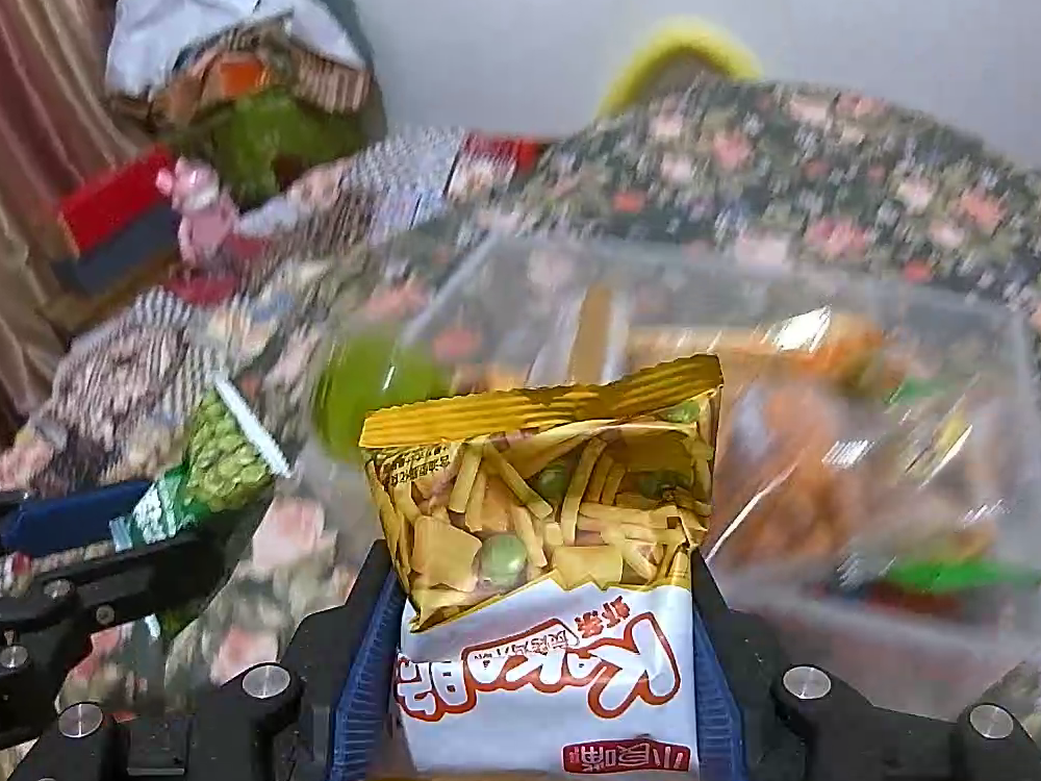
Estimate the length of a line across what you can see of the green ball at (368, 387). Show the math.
Physical size ≈ 4.6 cm
Edges: (314, 426), (419, 351)
Apparent size = √((419 − 314)² + (426 − 351)²) = 129 px
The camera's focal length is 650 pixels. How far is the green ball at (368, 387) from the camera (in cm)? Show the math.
Depth = focal length × physical size ÷ apparent size = 650 × 4.6 ÷ 129 = 23.2 cm
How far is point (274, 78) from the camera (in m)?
1.404
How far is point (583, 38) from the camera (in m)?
1.397
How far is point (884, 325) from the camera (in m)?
0.242
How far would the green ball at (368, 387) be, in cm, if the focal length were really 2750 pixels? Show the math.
Depth = focal length × physical size ÷ apparent size = 2750 × 4.6 ÷ 129 = 98.1 cm
